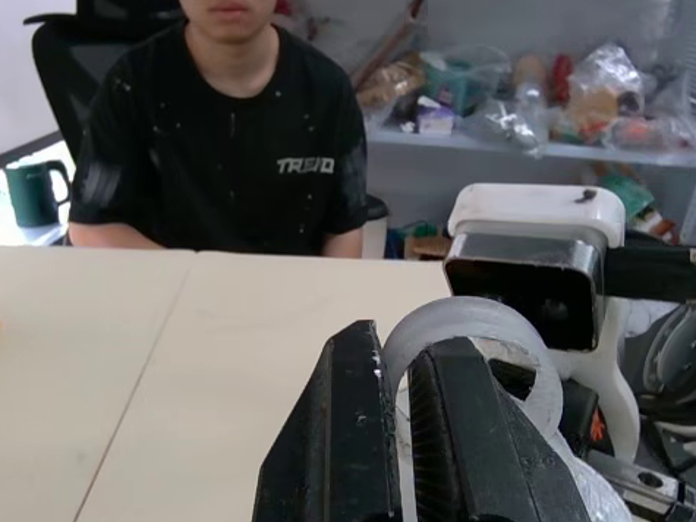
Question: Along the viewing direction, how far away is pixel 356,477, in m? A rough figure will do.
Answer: 0.06 m.

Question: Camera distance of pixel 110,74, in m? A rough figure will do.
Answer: 0.87 m.

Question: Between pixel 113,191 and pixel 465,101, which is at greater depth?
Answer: Pixel 465,101.

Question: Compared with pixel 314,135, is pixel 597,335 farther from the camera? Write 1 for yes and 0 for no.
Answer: 0

